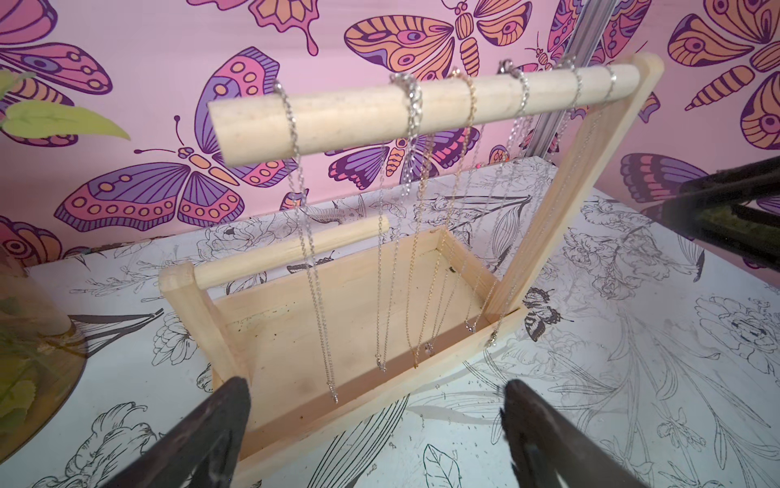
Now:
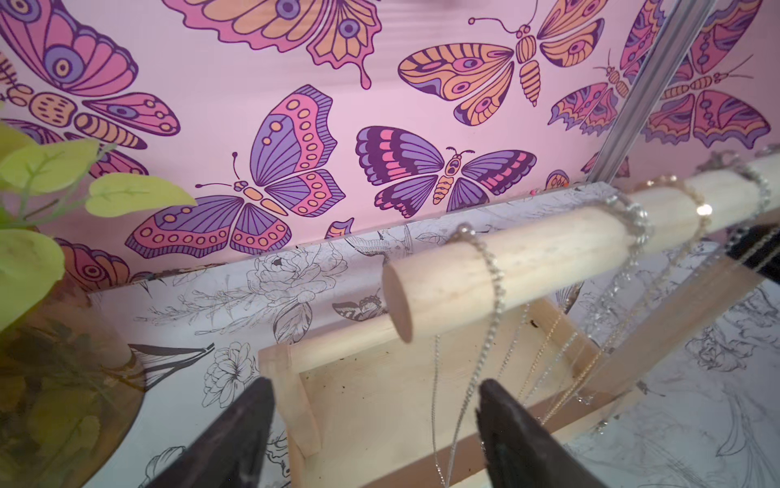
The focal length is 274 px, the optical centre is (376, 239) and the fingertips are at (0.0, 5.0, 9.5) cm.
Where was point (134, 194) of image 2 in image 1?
[58, 121]
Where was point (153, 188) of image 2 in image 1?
[81, 118]
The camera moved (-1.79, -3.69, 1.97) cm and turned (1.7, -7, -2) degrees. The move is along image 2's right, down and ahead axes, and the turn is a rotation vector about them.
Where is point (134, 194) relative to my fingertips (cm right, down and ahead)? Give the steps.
Match in image 1: (58, 121)
Lens distortion: small
Without the rotation = (58, 121) rotated by (-1.7, 7, 2) degrees = (134, 135)
Shift in y = 135 − 194 = -59 px
Pixels from centre = 135 − 239 = -104 px
Depth = (focal length × move down − pixels from centre × move ahead) / shift = (274 × (-3.69) − (-104) × 1.97) / (-59) = (-1011.06 − (-204.88)) / (-59) = -806.18 / (-59) = 13.7 cm
Right of the camera ≈ -12.2 cm
Down from the camera ≈ -2.1 cm
From the fingertips = (right, down, depth) − fingertips = (-12.2, -2.1, 13.7) − (0.0, 5.0, 9.5) = (-12.2, -7.1, 4.2) cm
If I closed now, would that point be between the fingertips? no
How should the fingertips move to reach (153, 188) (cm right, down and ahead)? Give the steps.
Match in image 1: (81, 118)
Lens distortion: small
Without the rotation = (81, 118) rotated by (-1.7, 7, 2) degrees = (152, 132)
Shift in y = 132 − 188 = -56 px
Pixels from centre = 132 − 239 = -107 px
Depth = (focal length × move down − pixels from centre × move ahead) / shift = (274 × (-3.69) − (-107) × 1.97) / (-56) = (-1011.06 − (-210.79)) / (-56) = -800.27 / (-56) = 14.3 cm
Right of the camera ≈ -11.7 cm
Down from the camera ≈ -2.5 cm
From the fingertips = (right, down, depth) − fingertips = (-11.7, -2.5, 14.3) − (0.0, 5.0, 9.5) = (-11.7, -7.5, 4.8) cm
If I closed now, would that point be between the fingertips? no
